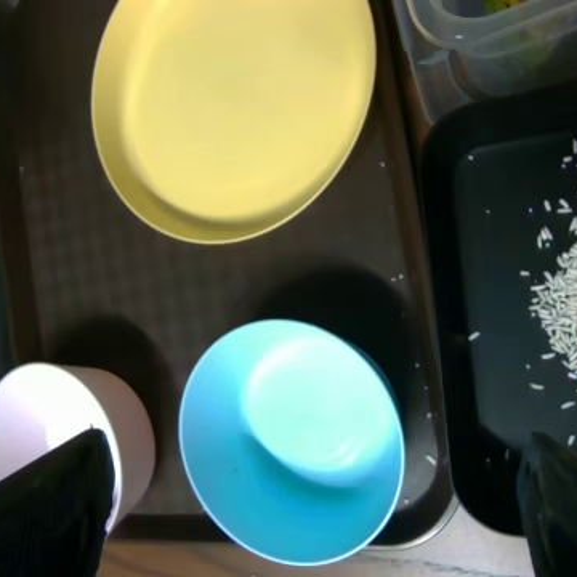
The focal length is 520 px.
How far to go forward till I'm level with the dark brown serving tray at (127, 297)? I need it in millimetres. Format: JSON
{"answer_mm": 238}
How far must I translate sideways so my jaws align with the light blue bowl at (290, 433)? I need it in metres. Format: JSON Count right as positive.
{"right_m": -0.012}
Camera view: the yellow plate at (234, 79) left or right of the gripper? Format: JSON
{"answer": "left"}
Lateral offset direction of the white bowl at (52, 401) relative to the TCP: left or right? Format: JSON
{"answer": "left"}
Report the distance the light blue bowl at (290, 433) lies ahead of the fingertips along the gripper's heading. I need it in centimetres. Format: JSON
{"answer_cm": 16.2}
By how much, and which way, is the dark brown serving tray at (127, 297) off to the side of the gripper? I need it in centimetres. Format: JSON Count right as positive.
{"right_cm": -12.2}
